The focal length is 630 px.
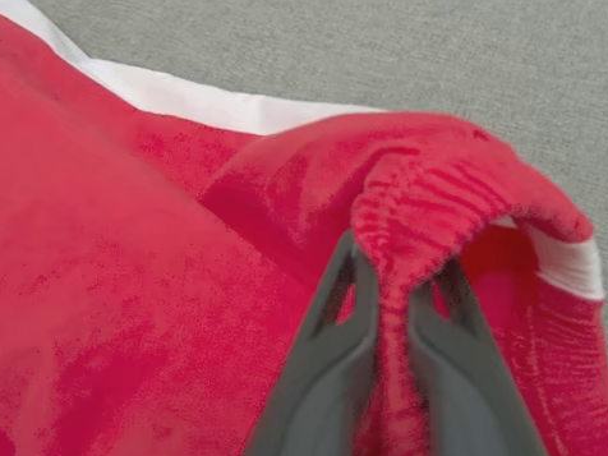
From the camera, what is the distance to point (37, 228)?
0.172 metres

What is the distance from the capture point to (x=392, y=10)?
0.267m

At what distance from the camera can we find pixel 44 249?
0.550ft

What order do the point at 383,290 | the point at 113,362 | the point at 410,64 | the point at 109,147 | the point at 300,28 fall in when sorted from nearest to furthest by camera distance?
1. the point at 383,290
2. the point at 113,362
3. the point at 109,147
4. the point at 410,64
5. the point at 300,28

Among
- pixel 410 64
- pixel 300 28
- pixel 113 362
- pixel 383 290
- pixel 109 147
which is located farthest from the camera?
pixel 300 28

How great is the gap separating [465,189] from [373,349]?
30 mm

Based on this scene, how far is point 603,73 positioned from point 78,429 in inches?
8.30

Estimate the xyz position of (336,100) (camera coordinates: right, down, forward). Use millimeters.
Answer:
(13, -49, 240)

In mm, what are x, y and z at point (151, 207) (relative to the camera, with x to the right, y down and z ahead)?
(-40, -6, 172)

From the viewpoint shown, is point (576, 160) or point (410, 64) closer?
point (576, 160)

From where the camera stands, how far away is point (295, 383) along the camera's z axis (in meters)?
0.074

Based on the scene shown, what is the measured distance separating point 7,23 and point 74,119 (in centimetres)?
8.1

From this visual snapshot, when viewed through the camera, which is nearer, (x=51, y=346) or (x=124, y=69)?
(x=51, y=346)

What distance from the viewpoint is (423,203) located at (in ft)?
0.307

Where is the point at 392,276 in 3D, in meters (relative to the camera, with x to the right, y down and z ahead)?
(0.013, 0.007, 0.089)

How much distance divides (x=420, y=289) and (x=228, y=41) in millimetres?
208

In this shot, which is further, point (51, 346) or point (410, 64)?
point (410, 64)

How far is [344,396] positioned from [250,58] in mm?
210

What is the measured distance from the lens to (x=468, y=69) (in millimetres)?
240

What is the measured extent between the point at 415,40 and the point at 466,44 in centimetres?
2.1

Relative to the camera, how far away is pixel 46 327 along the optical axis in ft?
0.506

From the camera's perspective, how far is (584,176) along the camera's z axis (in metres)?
0.204

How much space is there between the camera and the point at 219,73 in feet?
0.848
